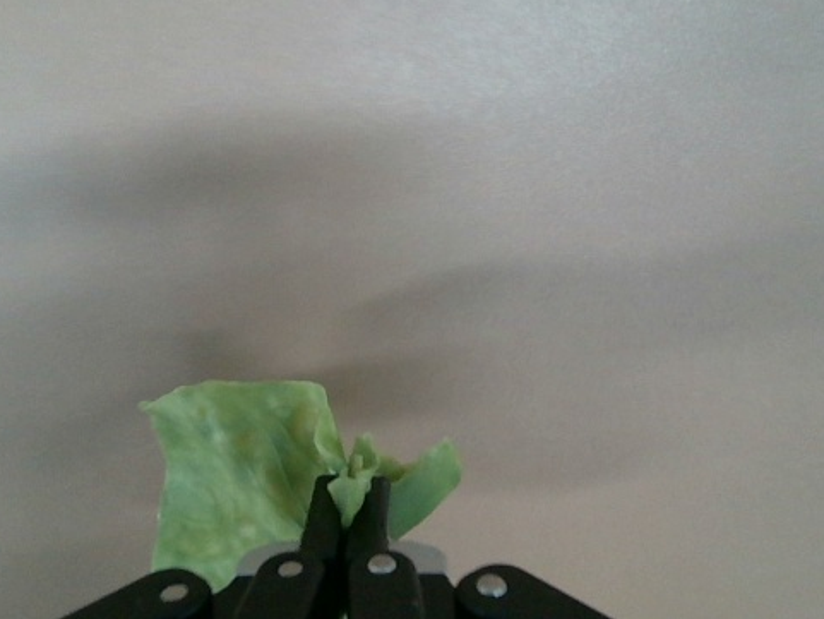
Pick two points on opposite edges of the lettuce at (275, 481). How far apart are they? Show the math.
Real size ≈ 8.0 cm
Opposite edges: (163, 489), (459, 470)
Size in pixels = √((459 − 163)² + (489 − 470)²) = 297 px
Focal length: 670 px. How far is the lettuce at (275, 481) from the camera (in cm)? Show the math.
Depth = focal length × real size / size in pixels = 670 × 8.0 / 297 = 18.0 cm
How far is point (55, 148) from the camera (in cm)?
24.3
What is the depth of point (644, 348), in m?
0.27
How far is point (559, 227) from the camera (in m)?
0.26
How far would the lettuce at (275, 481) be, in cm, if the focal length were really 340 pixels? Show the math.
Depth = focal length × real size / size in pixels = 340 × 8.0 / 297 = 9.2 cm
